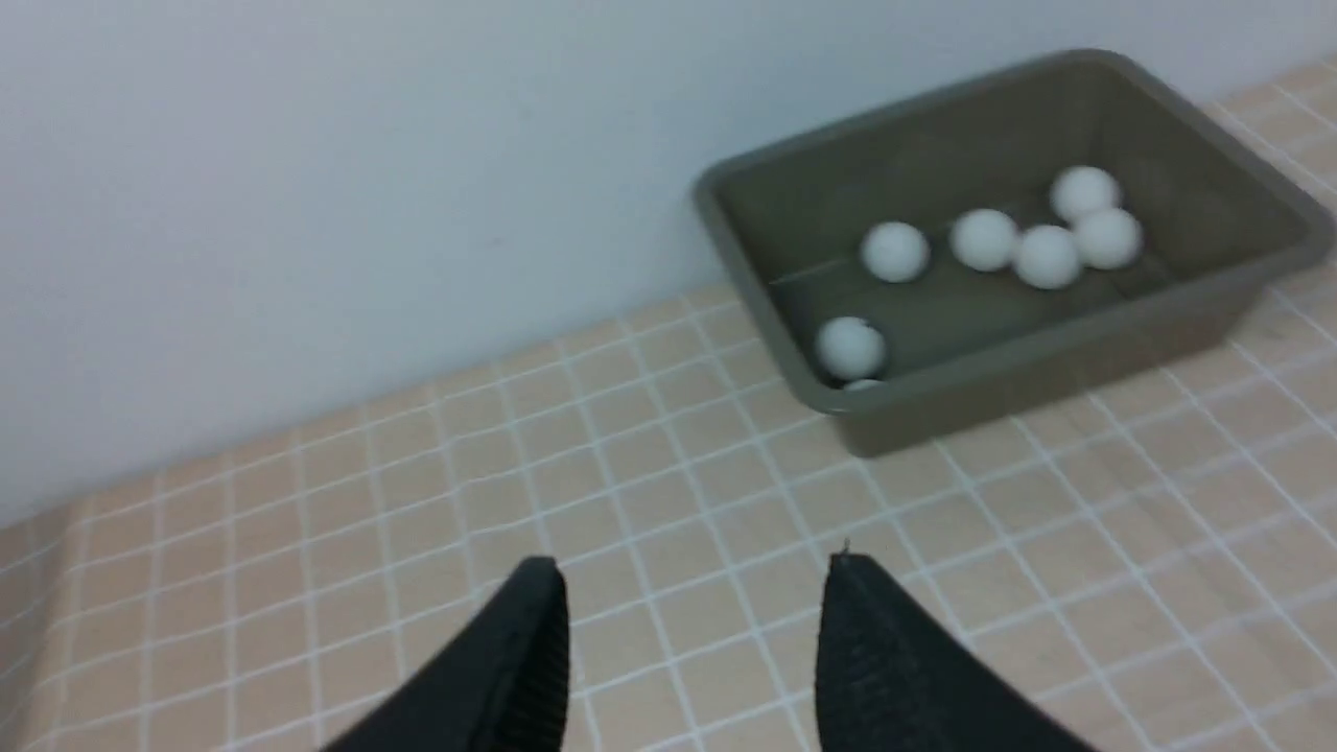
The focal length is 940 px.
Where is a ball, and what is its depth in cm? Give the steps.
Location: (893, 252)
Edge pixels: (861, 252), (929, 252)
Apparent size = 929 − 861 = 68 px
Physical size ≈ 4.4 cm
Distance from the camera = focal length × physical size ÷ apparent size = 940 × 4.4 ÷ 68 = 60.8 cm
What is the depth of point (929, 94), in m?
0.62
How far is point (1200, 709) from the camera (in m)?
0.43
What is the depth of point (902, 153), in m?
0.63
